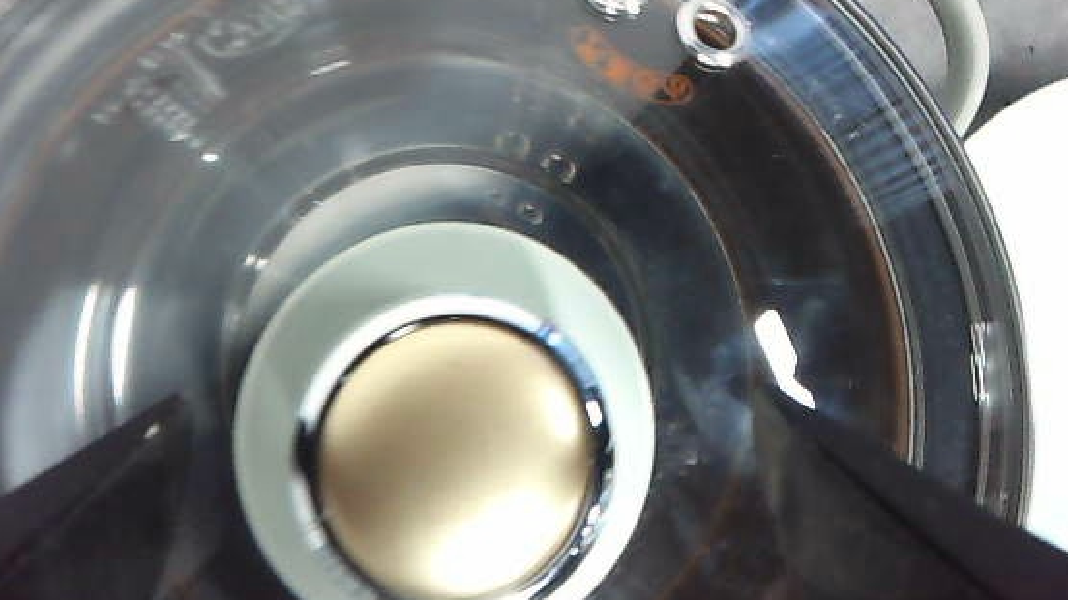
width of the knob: 0.040 meters
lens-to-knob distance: 0.124 meters
